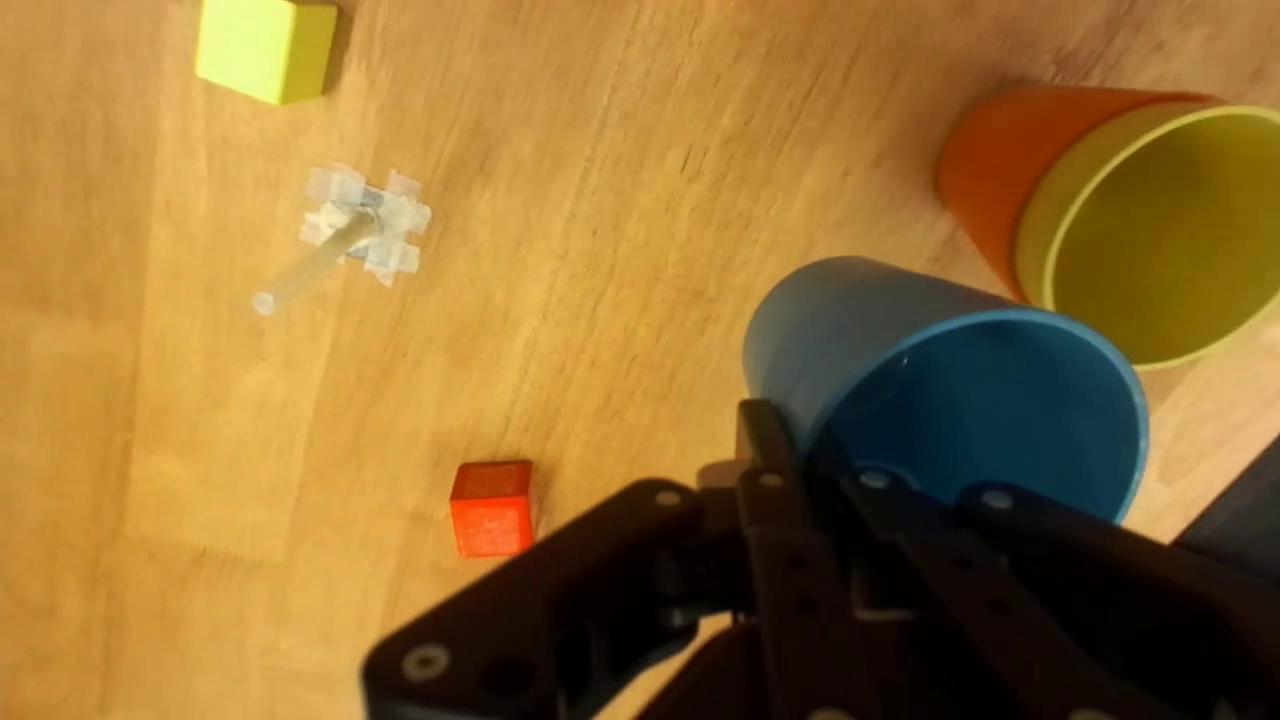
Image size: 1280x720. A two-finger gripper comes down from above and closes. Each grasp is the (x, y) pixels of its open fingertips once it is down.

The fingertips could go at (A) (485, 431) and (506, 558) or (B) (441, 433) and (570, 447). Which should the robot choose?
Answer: A

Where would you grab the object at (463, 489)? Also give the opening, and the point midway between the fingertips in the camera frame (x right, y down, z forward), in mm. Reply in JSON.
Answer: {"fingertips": [[433, 487], [555, 507]], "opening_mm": 61, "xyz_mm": [-74, 67, 366]}

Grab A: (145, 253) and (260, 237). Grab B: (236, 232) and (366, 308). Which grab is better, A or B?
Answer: B

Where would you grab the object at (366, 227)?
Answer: [[263, 282], [348, 269]]

